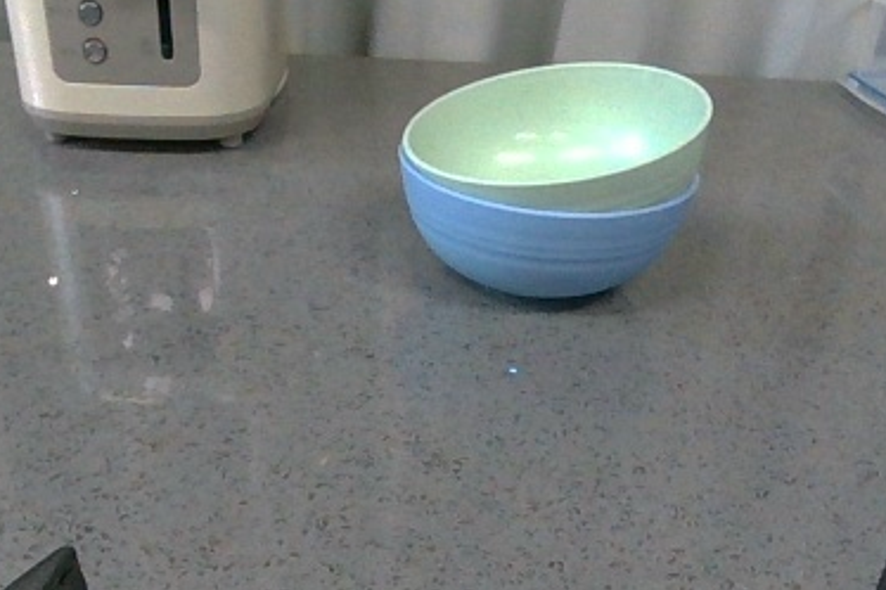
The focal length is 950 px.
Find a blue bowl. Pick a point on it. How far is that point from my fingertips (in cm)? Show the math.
Where the fingertips would meet: at (466, 585), depth ≈ 10.2 cm
Blue bowl: at (522, 252), depth ≈ 39.3 cm
Ahead = object depth - fingertip depth = 39.3 - 10.2 = 29.1 cm
Right of the fingertips ≈ 4.9 cm
Down from the fingertips ≈ -7.7 cm
Straight-line distance = √(ahead² + right² + down²) = √(29.1² + 4.9² + (-7.7)²) = 30.5 cm
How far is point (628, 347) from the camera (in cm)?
39.8
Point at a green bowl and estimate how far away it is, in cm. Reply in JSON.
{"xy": [560, 136], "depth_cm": 47.8}
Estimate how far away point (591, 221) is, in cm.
37.4
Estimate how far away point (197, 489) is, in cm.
30.9
